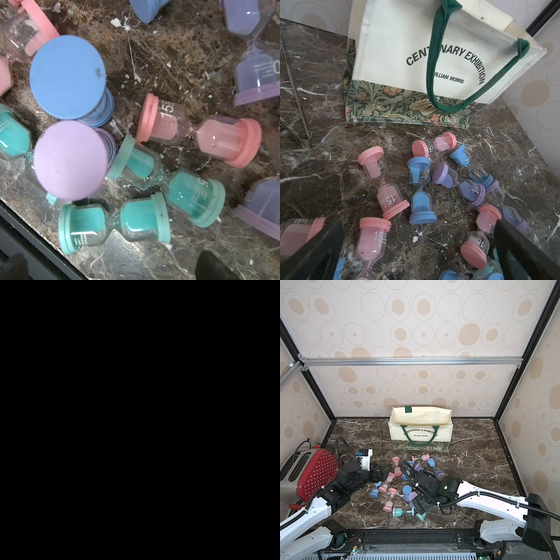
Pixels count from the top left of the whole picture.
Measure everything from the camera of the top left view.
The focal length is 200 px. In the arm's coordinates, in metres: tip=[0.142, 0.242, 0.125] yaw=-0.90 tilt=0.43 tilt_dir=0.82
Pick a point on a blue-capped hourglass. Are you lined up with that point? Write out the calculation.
Blue-capped hourglass: at (68, 76)
Going straight down, the gripper lands at: (120, 197)
Gap right in the image ≈ -0.026 m
Gap up in the image ≈ 0.088 m
Image right, in the arm's axes = (cos(yaw), sin(yaw)) = (cos(-0.90), sin(-0.90)) = (0.622, -0.783)
Image up, in the arm's axes = (-sin(yaw), cos(yaw)) = (0.783, 0.622)
Move = gap right · image right + gap up · image up = -0.026 · (0.622, -0.783) + 0.088 · (0.783, 0.622) = (0.053, 0.075) m
Goal = tip + move = (0.142, 0.242) + (0.053, 0.075) = (0.195, 0.317) m
Distance to move = √(0.053² + 0.075²) = 0.092 m
Lined up (within 0.02 m)? 0.092 ≥ 0.02, so no
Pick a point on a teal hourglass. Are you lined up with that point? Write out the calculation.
Teal hourglass: at (114, 223)
Going straight down, the gripper lands at: (120, 197)
Gap right in the image ≈ -0.004 m
Gap up in the image ≈ -0.017 m
Image right, in the arm's axes = (cos(yaw), sin(yaw)) = (cos(-0.90), sin(-0.90)) = (0.622, -0.783)
Image up, in the arm's axes = (-sin(yaw), cos(yaw)) = (0.783, 0.622)
Move = gap right · image right + gap up · image up = -0.004 · (0.622, -0.783) + (-0.017) · (0.783, 0.622) = (-0.016, -0.007) m
Goal = tip + move = (0.142, 0.242) + (-0.016, -0.007) = (0.126, 0.235) m
Distance to move = √((-0.016)² + (-0.007)²) = 0.017 m
Lined up (within 0.02 m)? 0.017 < 0.02, so yes
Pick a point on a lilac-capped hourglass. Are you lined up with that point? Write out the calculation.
Lilac-capped hourglass: at (71, 160)
Going straight down, the gripper lands at: (120, 197)
Gap right in the image ≈ -0.024 m
Gap up in the image ≈ 0.045 m
Image right, in the arm's axes = (cos(yaw), sin(yaw)) = (cos(-0.90), sin(-0.90)) = (0.622, -0.783)
Image up, in the arm's axes = (-sin(yaw), cos(yaw)) = (0.783, 0.622)
Move = gap right · image right + gap up · image up = -0.024 · (0.622, -0.783) + 0.045 · (0.783, 0.622) = (0.020, 0.047) m
Goal = tip + move = (0.142, 0.242) + (0.020, 0.047) = (0.162, 0.289) m
Distance to move = √(0.020² + 0.047²) = 0.051 m
Lined up (within 0.02 m)? 0.051 ≥ 0.02, so no
